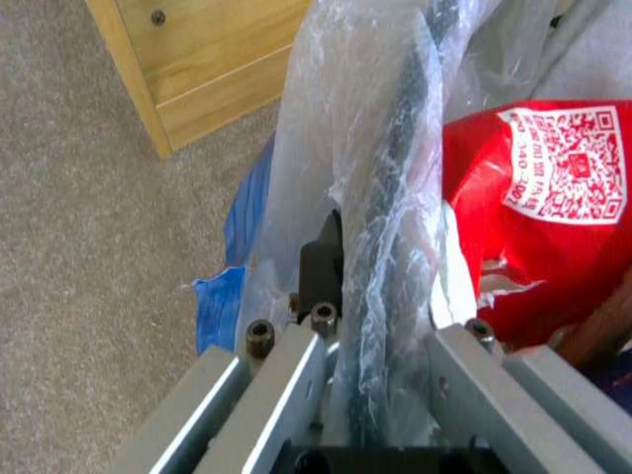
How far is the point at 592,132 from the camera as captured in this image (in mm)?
85

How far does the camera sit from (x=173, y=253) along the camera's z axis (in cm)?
38.1

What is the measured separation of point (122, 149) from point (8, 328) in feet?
0.603

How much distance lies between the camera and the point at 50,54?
383 mm

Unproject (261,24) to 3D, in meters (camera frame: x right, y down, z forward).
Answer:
(-0.062, -0.178, 0.360)

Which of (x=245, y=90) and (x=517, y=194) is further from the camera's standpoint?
(x=245, y=90)

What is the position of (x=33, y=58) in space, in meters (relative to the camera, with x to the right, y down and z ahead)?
(-0.337, -0.159, 0.378)

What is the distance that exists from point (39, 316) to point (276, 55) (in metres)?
0.335

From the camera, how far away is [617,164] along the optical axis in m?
0.082

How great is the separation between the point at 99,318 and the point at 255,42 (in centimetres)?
28.8

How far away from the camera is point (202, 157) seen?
1.337 feet

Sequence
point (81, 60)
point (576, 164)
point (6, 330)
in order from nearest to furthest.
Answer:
point (576, 164) < point (6, 330) < point (81, 60)

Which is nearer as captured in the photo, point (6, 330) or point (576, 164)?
point (576, 164)

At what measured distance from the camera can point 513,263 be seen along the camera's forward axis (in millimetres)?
92

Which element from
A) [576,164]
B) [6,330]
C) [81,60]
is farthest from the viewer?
[81,60]

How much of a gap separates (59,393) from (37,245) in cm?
12.3

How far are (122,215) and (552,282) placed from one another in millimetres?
411

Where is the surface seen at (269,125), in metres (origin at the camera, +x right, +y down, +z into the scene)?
(-0.063, -0.113, 0.435)

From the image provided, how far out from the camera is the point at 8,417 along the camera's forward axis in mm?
318

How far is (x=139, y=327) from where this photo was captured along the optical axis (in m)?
0.361

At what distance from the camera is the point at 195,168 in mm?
403

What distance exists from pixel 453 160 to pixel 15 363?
17.25 inches

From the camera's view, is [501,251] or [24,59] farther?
[24,59]
